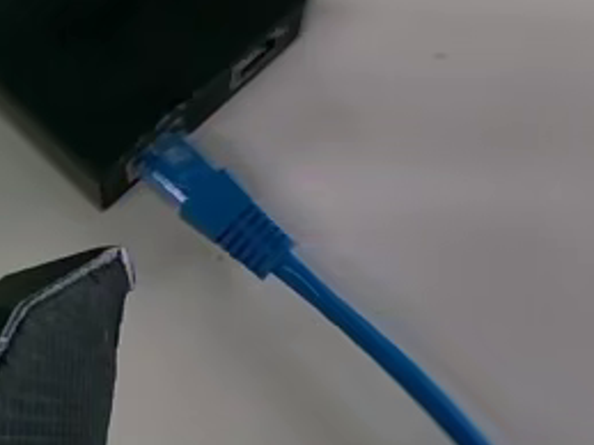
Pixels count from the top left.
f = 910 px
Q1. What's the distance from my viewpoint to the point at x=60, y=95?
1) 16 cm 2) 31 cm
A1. 1)

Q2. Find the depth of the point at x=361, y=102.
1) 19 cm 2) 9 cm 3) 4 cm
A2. 1)

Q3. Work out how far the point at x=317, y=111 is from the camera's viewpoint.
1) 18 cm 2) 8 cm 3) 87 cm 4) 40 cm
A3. 1)

